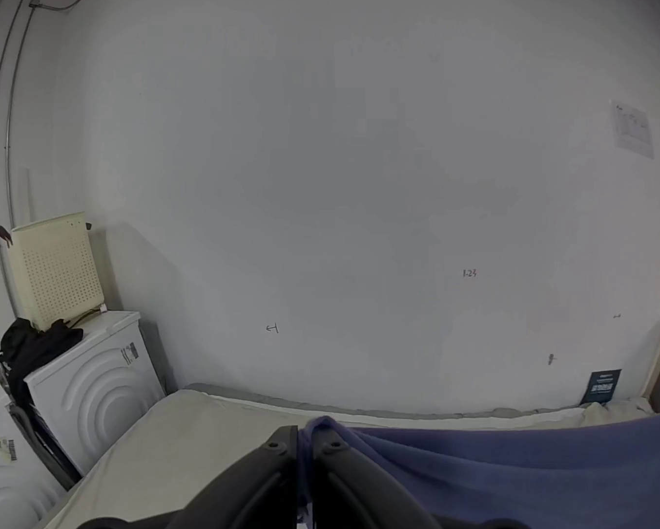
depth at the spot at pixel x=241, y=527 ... 0.04 m
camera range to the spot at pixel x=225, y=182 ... 0.86 m
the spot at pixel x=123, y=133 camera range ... 0.92 m
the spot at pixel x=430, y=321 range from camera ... 0.79 m
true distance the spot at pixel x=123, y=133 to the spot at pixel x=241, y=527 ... 1.41 m
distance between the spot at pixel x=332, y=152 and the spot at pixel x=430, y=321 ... 0.56 m
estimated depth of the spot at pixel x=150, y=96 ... 0.85 m
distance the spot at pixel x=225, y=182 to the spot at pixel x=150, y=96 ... 0.57 m
